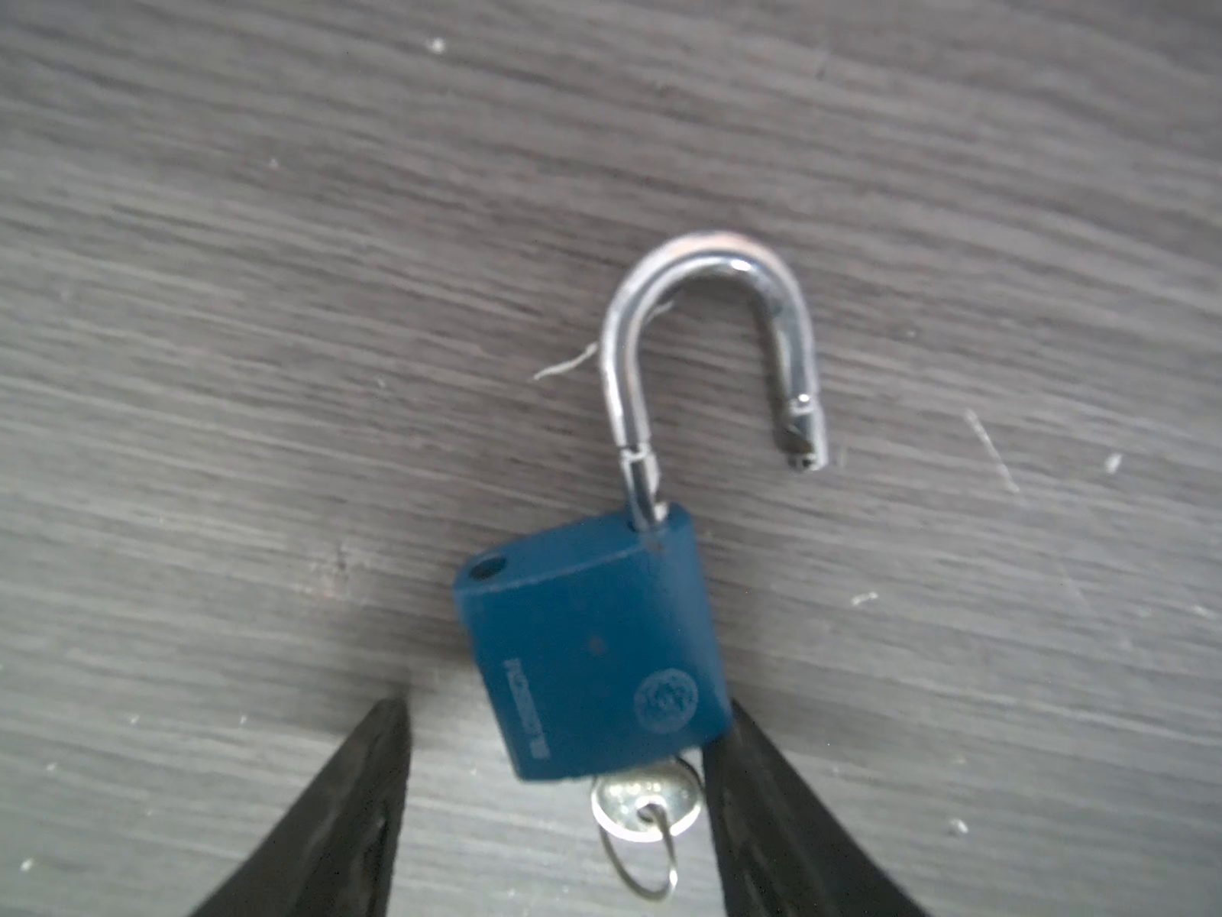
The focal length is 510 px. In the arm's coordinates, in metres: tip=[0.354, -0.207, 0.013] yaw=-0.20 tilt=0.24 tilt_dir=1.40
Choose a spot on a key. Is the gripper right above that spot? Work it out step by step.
Key: pixel (647, 797)
Where the gripper would land: (546, 734)
Error right in the picture ≈ 0.018 m
Error up in the picture ≈ -0.009 m
Picture right, in the arm's axes = (cos(yaw), sin(yaw)) = (cos(-0.20), sin(-0.20)) = (0.980, -0.199)
Picture up, in the arm's axes = (-sin(yaw), cos(yaw)) = (0.199, 0.980)
Move = error right × picture right + error up × picture up = 0.018 × (0.980, -0.199) + (-0.009) × (0.199, 0.980) = (0.016, -0.012) m
Target = tip + move = (0.354, -0.207) + (0.016, -0.012) = (0.370, -0.219) m
Length of the move = √(0.016² + (-0.012)²) = 0.02000 m
Lined up (within 0.02 m)? 0.02000 ≥ 0.02, so no
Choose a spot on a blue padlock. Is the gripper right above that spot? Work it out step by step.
Blue padlock: pixel (591, 643)
Where the gripper would land: (546, 734)
Error right in the picture ≈ 0.006 m
Error up in the picture ≈ 0.027 m
Picture right, in the arm's axes = (cos(yaw), sin(yaw)) = (cos(-0.20), sin(-0.20)) = (0.980, -0.199)
Picture up, in the arm's axes = (-sin(yaw), cos(yaw)) = (0.199, 0.980)
Move = error right × picture right + error up × picture up = 0.006 × (0.980, -0.199) + 0.027 × (0.199, 0.980) = (0.011, 0.025) m
Target = tip + move = (0.354, -0.207) + (0.011, 0.025) = (0.365, -0.182) m
Length of the move = √(0.011² + 0.025²) = 0.027 m
Lined up (within 0.02 m)? 0.027 ≥ 0.02, so no
